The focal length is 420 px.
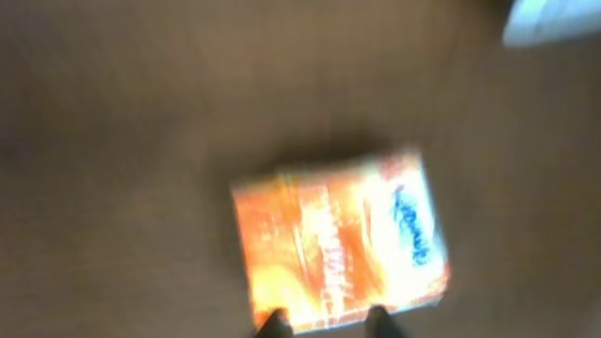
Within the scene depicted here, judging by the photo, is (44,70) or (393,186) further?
(44,70)

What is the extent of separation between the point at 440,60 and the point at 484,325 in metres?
0.114

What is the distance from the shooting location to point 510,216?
0.171 meters

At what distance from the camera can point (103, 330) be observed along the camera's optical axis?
0.186 meters

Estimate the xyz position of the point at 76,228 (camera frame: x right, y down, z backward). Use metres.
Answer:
(-0.096, 0.025, -0.187)

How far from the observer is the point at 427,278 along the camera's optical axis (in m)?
0.145

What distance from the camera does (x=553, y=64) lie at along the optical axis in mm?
169

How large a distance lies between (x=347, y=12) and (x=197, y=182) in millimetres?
96

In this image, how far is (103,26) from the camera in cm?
18.6

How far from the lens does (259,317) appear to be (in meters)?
0.152

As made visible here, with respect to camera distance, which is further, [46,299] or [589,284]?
[46,299]

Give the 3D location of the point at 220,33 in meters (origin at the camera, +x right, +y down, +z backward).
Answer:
(-0.033, -0.057, -0.182)

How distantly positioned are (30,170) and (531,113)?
214mm

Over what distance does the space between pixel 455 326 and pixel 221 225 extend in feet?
0.355

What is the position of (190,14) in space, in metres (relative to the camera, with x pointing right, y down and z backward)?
(-0.046, -0.065, -0.183)

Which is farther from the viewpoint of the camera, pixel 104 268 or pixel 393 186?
pixel 104 268

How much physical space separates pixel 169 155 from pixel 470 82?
0.130 m

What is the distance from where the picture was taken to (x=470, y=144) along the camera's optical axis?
0.566 feet

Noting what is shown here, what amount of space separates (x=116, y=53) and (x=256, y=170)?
0.255ft

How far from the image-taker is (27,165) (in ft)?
0.620

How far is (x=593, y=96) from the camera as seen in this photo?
0.551 feet
